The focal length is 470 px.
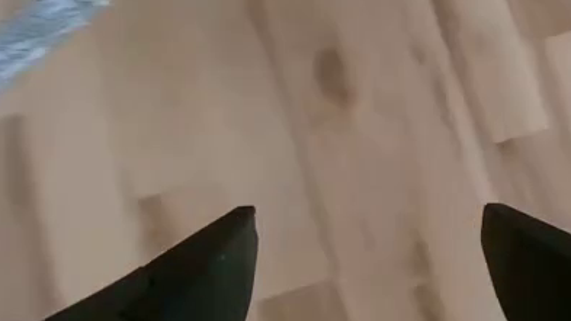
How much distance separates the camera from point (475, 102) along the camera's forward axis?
24.5cm

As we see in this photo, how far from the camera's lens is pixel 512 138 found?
24.2 cm

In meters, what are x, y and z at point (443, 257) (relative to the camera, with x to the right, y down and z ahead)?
(0.081, 0.049, 0.234)

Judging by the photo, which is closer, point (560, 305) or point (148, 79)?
point (560, 305)

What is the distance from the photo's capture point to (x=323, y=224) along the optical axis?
23.7cm

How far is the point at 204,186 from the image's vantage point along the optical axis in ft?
0.79

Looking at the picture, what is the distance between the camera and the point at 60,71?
248 millimetres

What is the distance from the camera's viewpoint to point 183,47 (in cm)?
25.0

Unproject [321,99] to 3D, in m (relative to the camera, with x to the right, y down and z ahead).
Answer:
(0.020, -0.032, 0.246)

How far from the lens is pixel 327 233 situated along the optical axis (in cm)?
23.6

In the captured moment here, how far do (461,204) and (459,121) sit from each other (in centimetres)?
4.4

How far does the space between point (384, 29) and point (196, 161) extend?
12.2cm

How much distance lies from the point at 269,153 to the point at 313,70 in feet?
0.16

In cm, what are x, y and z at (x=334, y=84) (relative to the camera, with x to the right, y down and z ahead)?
(2.7, -4.0, 24.7)

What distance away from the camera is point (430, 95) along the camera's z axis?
0.25m

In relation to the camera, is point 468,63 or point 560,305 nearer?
point 560,305

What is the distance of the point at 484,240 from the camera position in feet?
0.34

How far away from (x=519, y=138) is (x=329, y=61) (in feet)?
0.36

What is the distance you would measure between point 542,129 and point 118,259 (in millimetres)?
228

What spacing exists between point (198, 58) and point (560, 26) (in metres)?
0.20
